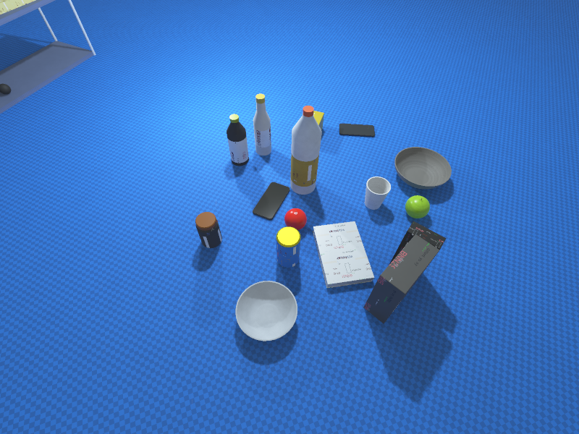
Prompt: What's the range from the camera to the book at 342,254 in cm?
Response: Roughly 96.5 centimeters

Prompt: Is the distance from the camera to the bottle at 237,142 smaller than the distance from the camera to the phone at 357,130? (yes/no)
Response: Yes

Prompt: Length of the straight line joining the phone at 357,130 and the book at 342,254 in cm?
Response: Roughly 59.3 centimeters

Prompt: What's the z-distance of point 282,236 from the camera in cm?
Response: Roughly 88.4 centimeters

